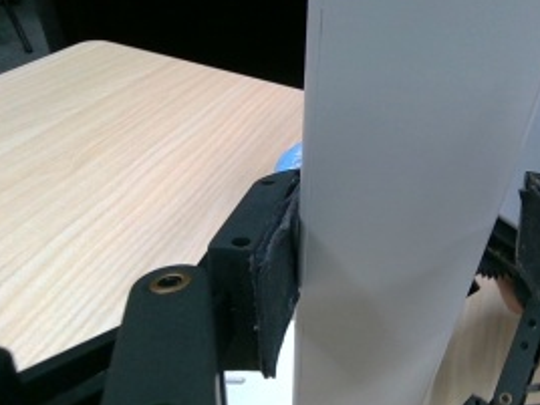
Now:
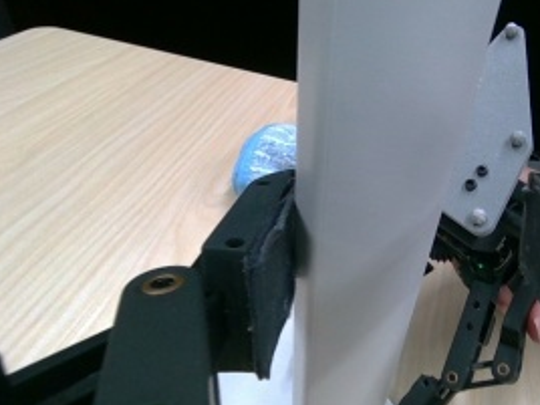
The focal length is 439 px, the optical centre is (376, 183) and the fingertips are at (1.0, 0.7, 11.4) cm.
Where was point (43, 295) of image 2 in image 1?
[89, 300]
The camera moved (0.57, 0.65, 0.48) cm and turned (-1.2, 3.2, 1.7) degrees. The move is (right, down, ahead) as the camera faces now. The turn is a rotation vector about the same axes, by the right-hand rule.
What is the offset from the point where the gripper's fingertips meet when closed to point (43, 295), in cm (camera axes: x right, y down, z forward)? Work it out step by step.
Match in image 1: (89, 300)
Lens distortion: small
Without the rotation = (89, 300) rotated by (1.2, -3.2, -1.7) degrees = (58, 304)
Shift in x = 58 − 43 = 15 px
Pixels from centre = 58 − 376 = -318 px
Depth = (focal length × move right − pixels from centre × move ahead) / shift = (439 × 0.57 − (-318) × 0.48) / 15 = (250.23 − (-152.64)) / 15 = 402.87 / 15 = 26.9 cm
Right of the camera ≈ -20.7 cm
Down from the camera ≈ 6.9 cm
Offset = (right, down, depth) − fingertips = (-20.7, 6.9, 26.9) − (1.0, 0.7, 11.4) = (-21.7, 6.2, 15.5) cm
Between the fingers? no
